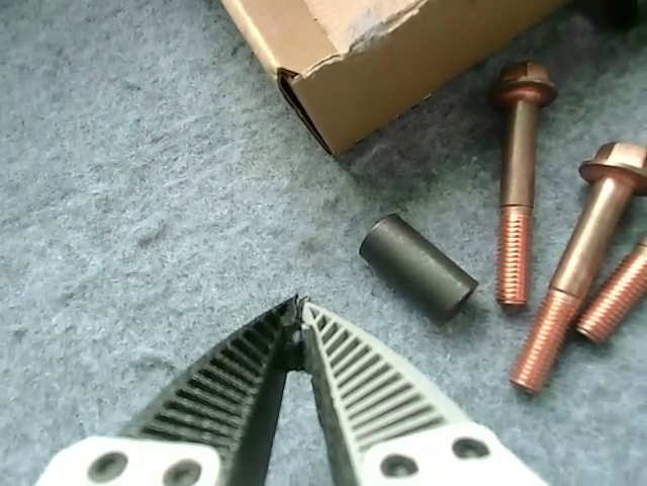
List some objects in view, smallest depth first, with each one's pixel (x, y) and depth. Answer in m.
copper bolt: [627, 286], 0.124 m
cardboard box: [347, 68], 0.125 m
copper bolt: [618, 172], 0.125 m
black cylinder: [402, 256], 0.137 m
copper bolt: [522, 89], 0.141 m

